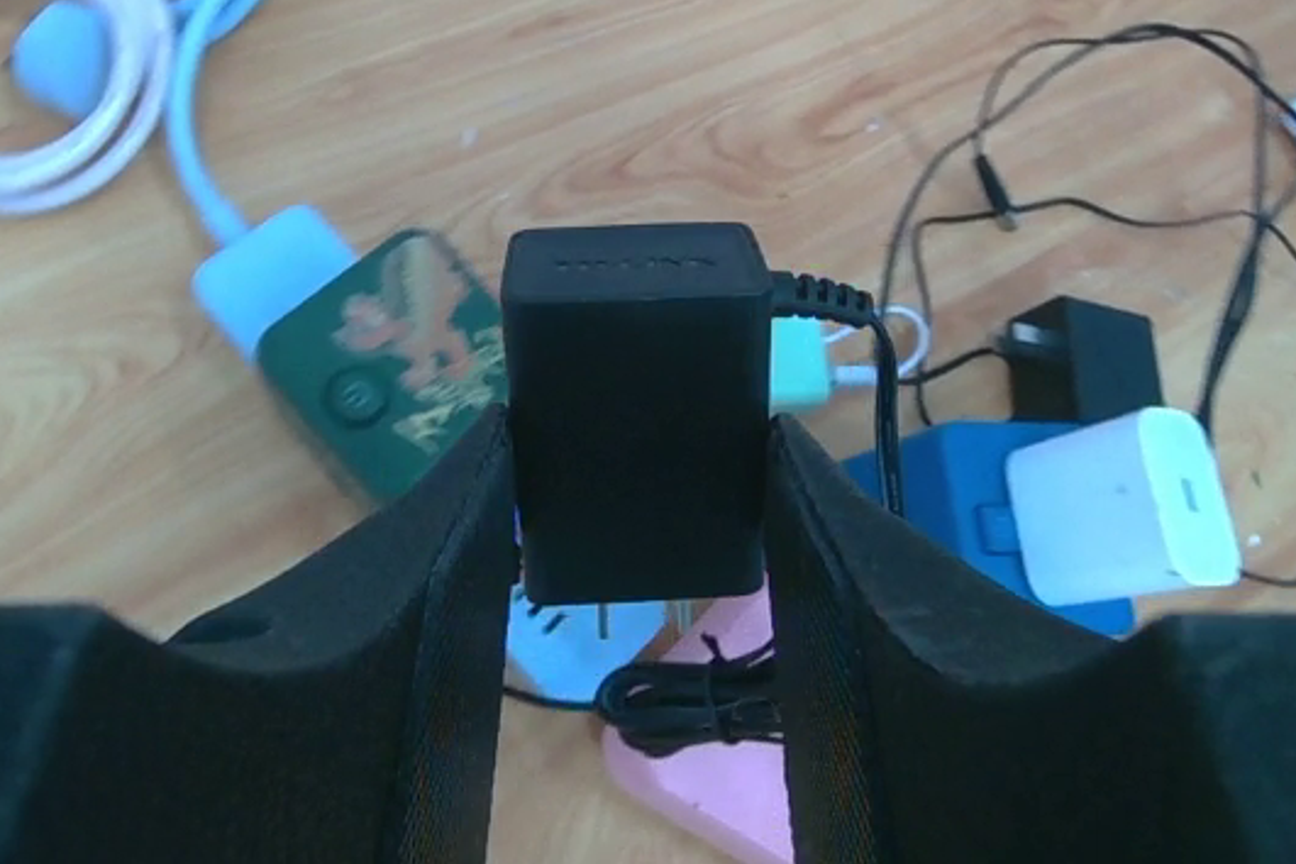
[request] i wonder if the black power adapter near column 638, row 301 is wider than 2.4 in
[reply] no
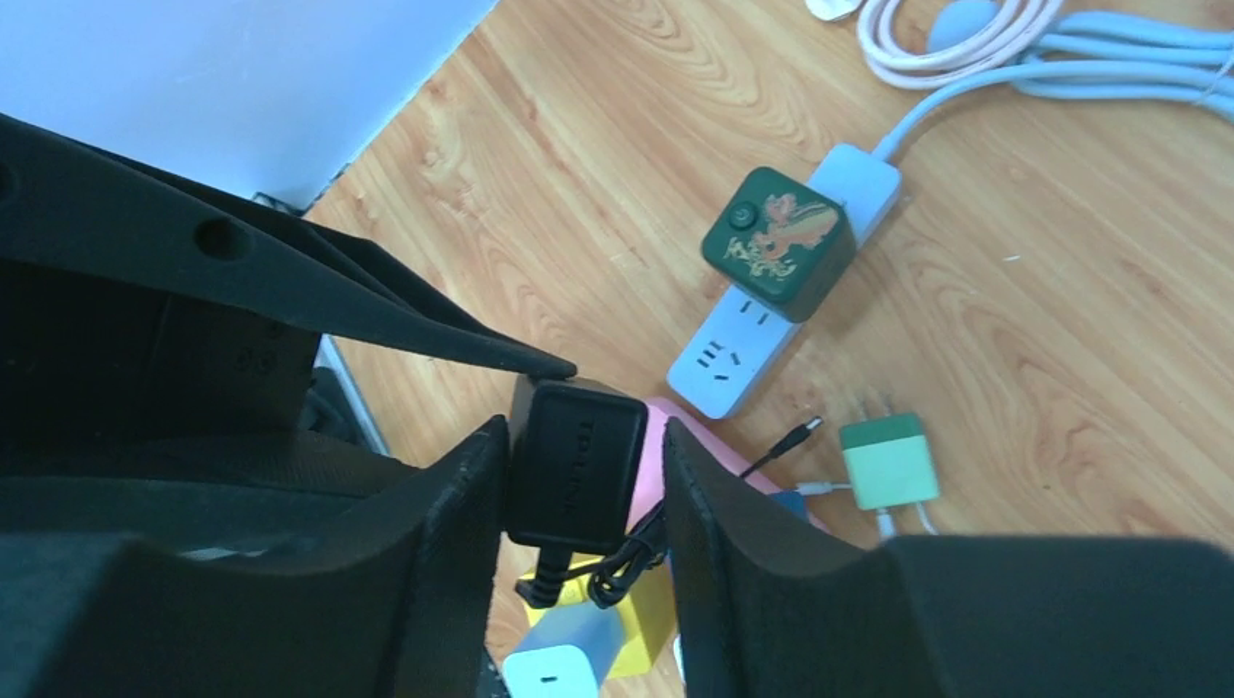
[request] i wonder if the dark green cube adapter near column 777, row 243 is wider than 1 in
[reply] yes
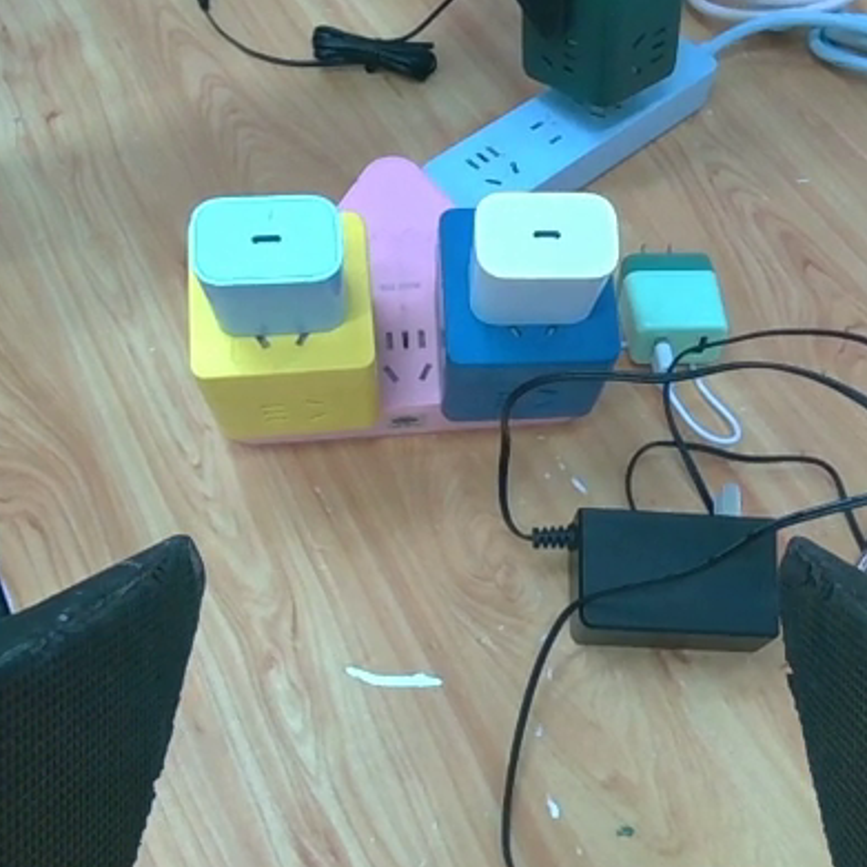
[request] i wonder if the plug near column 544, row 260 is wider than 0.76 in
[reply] yes
